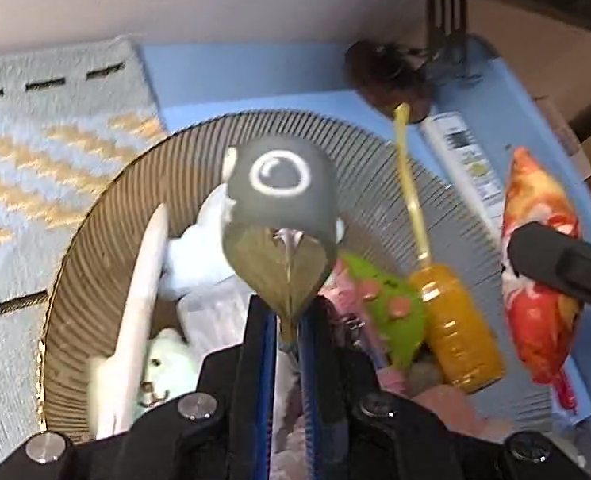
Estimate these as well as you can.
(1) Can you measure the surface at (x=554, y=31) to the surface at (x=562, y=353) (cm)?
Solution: 62.3 cm
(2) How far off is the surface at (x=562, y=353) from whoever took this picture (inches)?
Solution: 6.1 in
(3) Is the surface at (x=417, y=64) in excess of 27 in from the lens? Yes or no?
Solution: no
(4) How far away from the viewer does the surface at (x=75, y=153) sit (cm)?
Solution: 25.0 cm
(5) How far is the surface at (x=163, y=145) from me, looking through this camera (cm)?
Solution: 19.1 cm
